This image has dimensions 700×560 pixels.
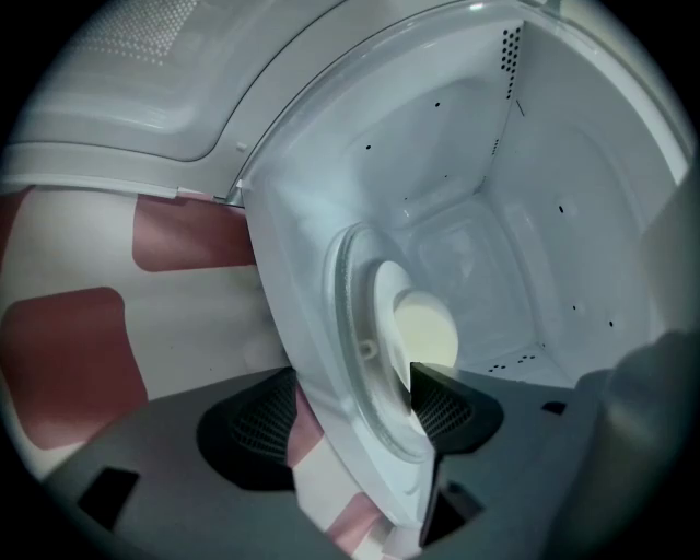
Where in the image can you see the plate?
(386, 313)

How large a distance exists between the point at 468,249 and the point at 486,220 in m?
0.059

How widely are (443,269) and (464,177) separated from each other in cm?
14.8

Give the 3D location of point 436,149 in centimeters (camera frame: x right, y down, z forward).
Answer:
(8.3, -13.3, 12.5)

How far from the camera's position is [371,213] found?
0.189 metres

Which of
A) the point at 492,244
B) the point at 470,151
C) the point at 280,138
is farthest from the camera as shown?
the point at 492,244

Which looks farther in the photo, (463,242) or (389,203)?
(463,242)

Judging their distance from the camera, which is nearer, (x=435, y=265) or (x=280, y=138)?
(x=280, y=138)

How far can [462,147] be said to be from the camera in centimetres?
12.3

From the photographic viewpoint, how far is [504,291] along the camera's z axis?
0.687 ft

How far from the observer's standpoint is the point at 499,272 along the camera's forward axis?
213 millimetres

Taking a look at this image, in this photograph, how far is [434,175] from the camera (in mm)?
169

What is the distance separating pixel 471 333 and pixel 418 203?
0.228m

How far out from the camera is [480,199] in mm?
210

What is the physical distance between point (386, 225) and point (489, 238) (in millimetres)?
173

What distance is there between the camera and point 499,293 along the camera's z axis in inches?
8.42

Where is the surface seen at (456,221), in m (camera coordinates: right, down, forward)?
(0.175, -0.106, 0.241)

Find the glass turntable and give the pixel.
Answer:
(359,366)

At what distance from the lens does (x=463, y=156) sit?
136mm
